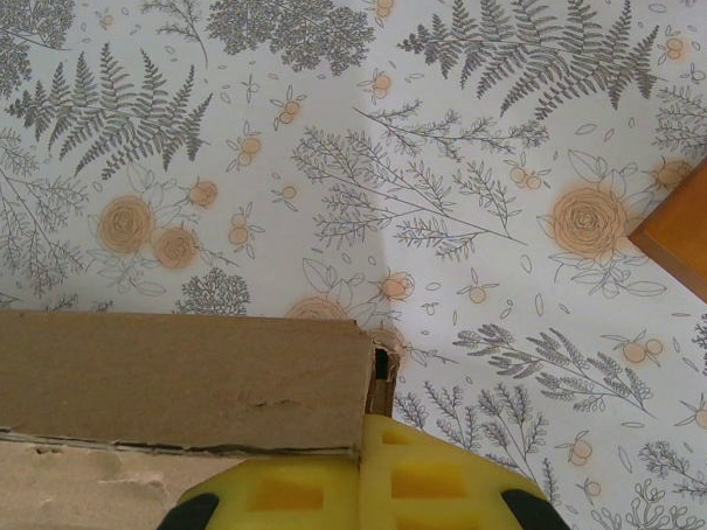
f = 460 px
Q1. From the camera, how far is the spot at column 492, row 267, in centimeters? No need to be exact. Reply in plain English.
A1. The spot at column 492, row 267 is at a depth of 27 cm.

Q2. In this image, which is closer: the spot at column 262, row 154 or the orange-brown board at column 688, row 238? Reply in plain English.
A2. Of the orange-brown board at column 688, row 238 and the spot at column 262, row 154, the one nearer the lens is the orange-brown board at column 688, row 238.

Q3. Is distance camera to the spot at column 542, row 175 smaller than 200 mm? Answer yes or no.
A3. no

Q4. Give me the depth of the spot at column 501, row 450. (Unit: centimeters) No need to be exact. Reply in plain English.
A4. From where the picture was taken, the spot at column 501, row 450 is about 25 cm away.

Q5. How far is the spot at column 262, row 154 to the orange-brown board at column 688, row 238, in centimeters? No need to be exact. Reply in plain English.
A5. A string stretched from the spot at column 262, row 154 to the orange-brown board at column 688, row 238 would measure 25 cm.

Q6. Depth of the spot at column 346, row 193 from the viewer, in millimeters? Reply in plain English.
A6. The range from the camera to the spot at column 346, row 193 is 287 mm.

